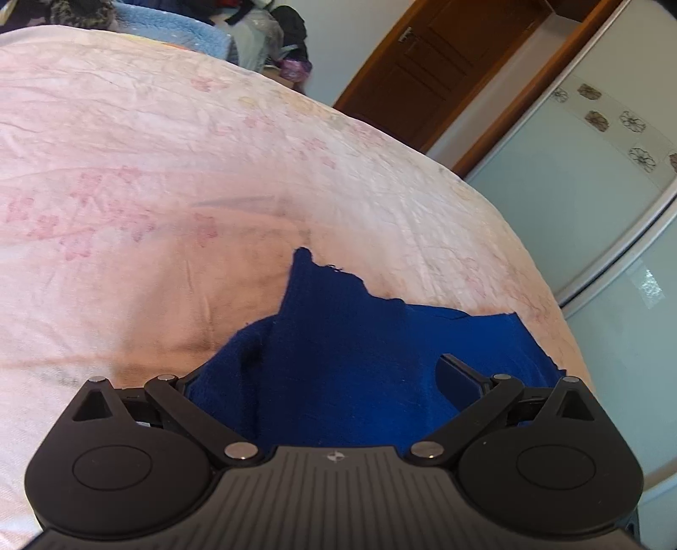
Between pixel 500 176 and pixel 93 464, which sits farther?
pixel 500 176

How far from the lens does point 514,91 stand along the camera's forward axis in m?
1.76

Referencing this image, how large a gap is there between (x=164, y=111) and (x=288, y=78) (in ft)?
5.59

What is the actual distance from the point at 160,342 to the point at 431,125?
266.5 cm

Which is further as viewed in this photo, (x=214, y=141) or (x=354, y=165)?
(x=354, y=165)

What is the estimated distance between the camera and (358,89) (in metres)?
1.98

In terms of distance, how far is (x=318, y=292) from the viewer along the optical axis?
7.34 inches

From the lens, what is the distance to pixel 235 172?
23.8cm

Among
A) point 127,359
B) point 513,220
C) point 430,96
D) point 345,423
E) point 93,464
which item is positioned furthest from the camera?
point 430,96

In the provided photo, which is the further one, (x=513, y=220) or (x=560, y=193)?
(x=513, y=220)

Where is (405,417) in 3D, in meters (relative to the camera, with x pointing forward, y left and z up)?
(0.173, -0.041, -0.081)

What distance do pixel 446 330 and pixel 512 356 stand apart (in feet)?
0.34

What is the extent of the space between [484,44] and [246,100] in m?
2.44

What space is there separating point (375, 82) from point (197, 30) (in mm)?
1795

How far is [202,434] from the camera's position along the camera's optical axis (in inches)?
2.56

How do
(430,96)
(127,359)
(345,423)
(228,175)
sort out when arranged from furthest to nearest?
(430,96) > (228,175) > (345,423) > (127,359)

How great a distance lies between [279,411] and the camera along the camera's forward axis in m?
0.12

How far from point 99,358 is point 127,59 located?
38.1 centimetres

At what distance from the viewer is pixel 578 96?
2.846 feet

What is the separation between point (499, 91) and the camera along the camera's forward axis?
6.180 ft

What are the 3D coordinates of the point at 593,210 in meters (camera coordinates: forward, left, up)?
(0.813, -0.889, 0.247)

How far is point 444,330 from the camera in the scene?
25.1 cm

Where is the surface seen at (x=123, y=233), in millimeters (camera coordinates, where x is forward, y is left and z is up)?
(146, 119, 26)
